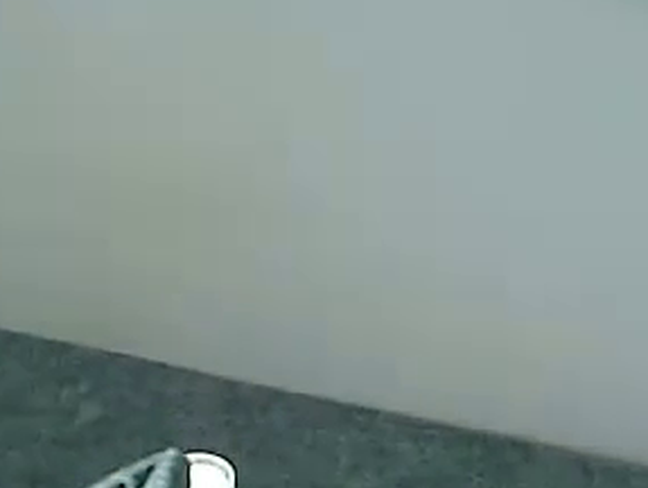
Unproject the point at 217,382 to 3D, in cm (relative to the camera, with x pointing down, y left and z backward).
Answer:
(5.9, 4.5, -43.2)

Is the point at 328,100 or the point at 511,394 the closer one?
the point at 328,100

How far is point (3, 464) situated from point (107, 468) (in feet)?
0.129

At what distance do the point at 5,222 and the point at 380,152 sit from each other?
0.153m

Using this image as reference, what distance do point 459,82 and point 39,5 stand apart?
0.455ft

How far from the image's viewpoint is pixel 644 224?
0.359m

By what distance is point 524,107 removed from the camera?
1.098ft

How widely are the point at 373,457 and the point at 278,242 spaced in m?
0.101

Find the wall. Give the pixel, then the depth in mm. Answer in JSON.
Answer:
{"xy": [213, 82], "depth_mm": 343}

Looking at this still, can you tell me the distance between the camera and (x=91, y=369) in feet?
1.394

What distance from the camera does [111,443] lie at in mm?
399

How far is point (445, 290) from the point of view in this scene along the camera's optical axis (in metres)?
0.389

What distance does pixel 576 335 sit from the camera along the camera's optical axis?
0.395 meters

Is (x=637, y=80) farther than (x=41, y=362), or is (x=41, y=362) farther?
(x=41, y=362)

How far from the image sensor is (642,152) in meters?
0.340

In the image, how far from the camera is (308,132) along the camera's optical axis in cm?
35.2

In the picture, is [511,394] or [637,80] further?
[511,394]

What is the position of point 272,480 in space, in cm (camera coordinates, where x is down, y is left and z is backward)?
(9.4, 2.1, -40.0)
